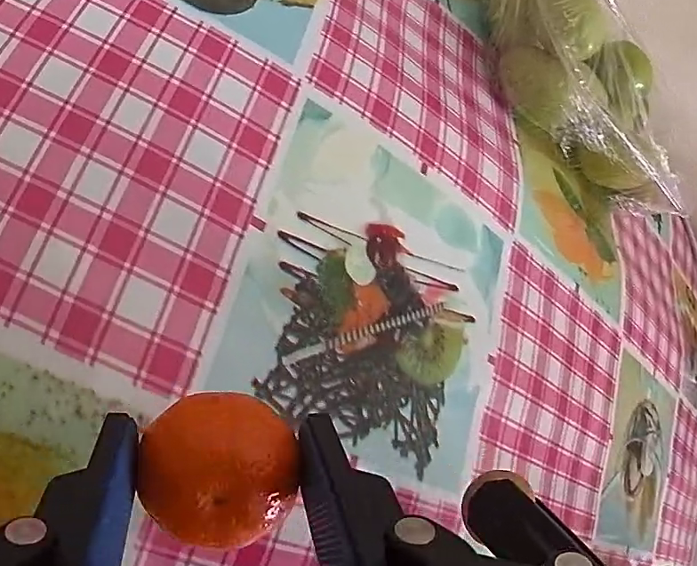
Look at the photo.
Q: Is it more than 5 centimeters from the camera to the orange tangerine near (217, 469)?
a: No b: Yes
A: b
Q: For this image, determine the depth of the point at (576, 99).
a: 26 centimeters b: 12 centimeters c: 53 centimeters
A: a
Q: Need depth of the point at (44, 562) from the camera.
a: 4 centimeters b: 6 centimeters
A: b
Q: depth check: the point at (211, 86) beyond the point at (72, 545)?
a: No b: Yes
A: b
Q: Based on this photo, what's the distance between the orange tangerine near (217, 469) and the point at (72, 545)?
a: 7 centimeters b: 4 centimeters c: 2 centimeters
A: b
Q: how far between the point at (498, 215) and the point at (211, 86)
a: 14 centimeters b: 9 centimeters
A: a
